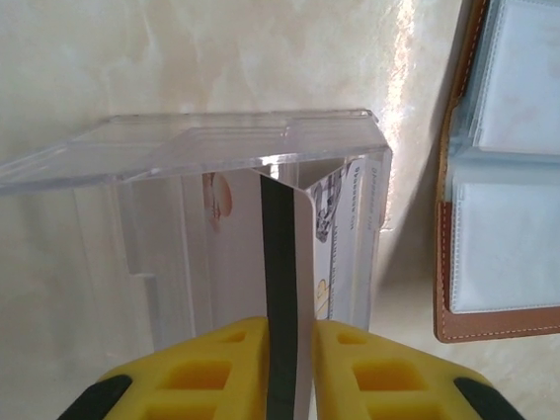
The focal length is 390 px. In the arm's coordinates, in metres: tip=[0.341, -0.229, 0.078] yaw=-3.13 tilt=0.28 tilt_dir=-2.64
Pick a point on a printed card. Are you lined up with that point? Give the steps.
Printed card: pixel (328, 217)
Where the gripper would land: (293, 337)
Error right in the image ≈ 0.019 m
Error up in the image ≈ 0.018 m
Image right, in the arm's axes = (cos(yaw), sin(yaw)) = (cos(-3.13), sin(-3.13)) = (-1.000, -0.012)
Image up, in the arm's axes = (-sin(yaw), cos(yaw)) = (0.012, -1.000)
Move = error right · image right + error up · image up = 0.019 · (-1.000, -0.012) + 0.018 · (0.012, -1.000) = (-0.019, -0.018) m
New position = tip + move = (0.341, -0.229) + (-0.019, -0.018) = (0.322, -0.247) m
Length of the move = √((-0.019)² + (-0.018)²) = 0.026 m
Lined up (within 0.02 m)? 0.026 ≥ 0.02, so no
